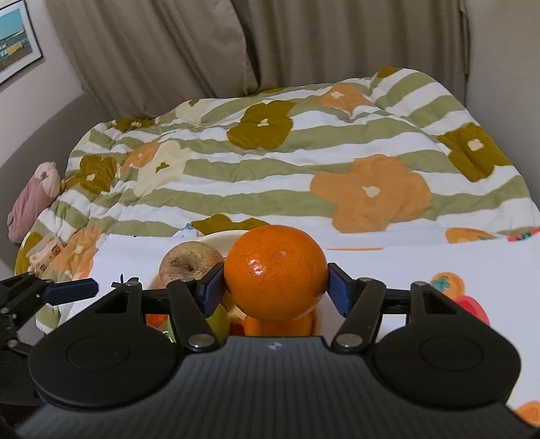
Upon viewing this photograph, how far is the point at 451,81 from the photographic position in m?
0.875

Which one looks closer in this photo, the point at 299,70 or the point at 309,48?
the point at 309,48

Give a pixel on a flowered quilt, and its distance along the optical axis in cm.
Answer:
(270, 162), 70.6 cm

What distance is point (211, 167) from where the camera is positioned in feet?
2.473

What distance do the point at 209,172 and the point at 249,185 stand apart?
0.510ft

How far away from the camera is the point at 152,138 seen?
1.093 metres

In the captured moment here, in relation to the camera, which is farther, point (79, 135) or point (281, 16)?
point (79, 135)

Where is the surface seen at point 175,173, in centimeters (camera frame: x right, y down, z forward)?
(-32.0, -11.1, 77.5)

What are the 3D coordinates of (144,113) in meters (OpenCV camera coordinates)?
(-0.789, -0.575, 1.324)

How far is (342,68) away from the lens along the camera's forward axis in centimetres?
101.5

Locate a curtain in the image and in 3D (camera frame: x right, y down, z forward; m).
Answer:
[303, 44], at (0.138, -0.732, 0.953)

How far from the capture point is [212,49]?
912 millimetres

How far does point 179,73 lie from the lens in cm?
107.7

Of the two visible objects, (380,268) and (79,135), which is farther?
(79,135)

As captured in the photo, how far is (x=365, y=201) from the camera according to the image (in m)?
0.523

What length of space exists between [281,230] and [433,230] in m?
0.247

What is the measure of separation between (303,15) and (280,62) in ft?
0.847

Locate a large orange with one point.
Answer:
[275,270]

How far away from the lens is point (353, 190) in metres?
0.553

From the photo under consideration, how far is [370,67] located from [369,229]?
90.2 centimetres
